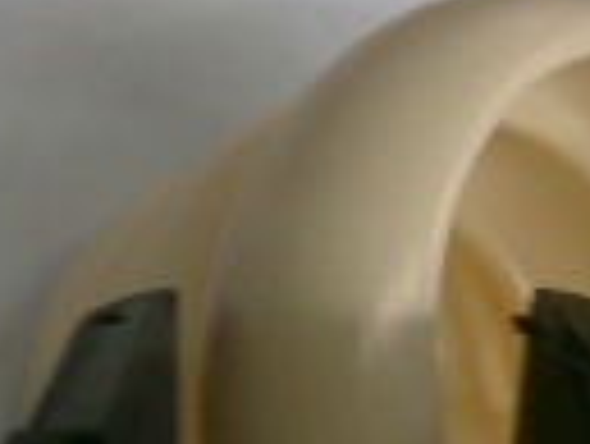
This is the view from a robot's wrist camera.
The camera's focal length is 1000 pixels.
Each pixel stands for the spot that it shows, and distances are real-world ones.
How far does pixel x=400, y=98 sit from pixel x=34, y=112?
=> About 0.112 m apart.
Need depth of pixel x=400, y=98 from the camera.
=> It's about 0.090 m away.
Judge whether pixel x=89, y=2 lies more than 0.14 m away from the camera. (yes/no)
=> yes
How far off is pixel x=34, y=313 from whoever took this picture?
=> It's 0.176 m away.
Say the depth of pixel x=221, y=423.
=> 0.086 m or so.
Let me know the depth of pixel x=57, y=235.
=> Approximately 0.182 m.
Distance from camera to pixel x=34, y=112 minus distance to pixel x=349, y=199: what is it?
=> 0.101 m, approximately.
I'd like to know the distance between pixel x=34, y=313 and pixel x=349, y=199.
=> Best guess: 0.106 m.
